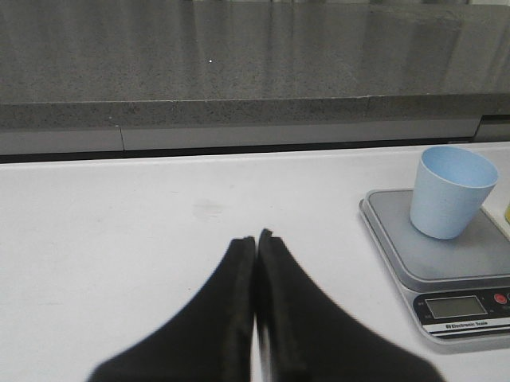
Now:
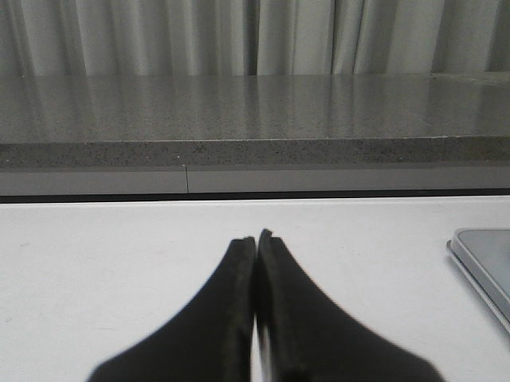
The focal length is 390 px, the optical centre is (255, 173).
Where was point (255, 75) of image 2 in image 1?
[191, 1]
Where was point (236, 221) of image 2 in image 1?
[173, 182]
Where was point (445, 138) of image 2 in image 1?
[368, 97]
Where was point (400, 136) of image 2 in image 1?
[328, 96]
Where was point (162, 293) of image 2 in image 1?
[104, 263]
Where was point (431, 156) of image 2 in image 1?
[355, 114]
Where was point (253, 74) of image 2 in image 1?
[189, 0]
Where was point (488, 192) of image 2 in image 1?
[404, 143]
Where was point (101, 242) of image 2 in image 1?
[38, 210]
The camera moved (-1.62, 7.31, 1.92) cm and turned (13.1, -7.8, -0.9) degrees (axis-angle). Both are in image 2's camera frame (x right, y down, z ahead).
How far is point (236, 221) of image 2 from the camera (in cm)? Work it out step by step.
Match in image 1: (173, 182)
Lens distortion: small
Corrected for the turn = (173, 182) rotated by (-13.1, 7.8, 0.9) degrees = (225, 271)
Parallax in y = 271 - 221 = 50 px
Pixels from centre = 271 - 173 = 98 px
Depth = (focal length × move down - pixels from centre × move ahead) / parallax = (390 × 7.31 - 98 × 1.92) / 50 = (2850.9 - 188.16) / 50 = 2662.74 / 50 = 53.3 cm
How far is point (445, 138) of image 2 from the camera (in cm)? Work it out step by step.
Match in image 1: (368, 97)
Lens distortion: small
Corrected for the turn = (368, 97) rotated by (-13.1, 7.8, 0.9) degrees = (426, 188)
Parallax in y = 188 - 138 = 50 px
Pixels from centre = 188 - 173 = 15 px
Depth = (focal length × move down - pixels from centre × move ahead) / parallax = (390 × 7.31 - 15 × 1.92) / 50 = (2850.9 - 28.8) / 50 = 2822.1 / 50 = 56.4 cm
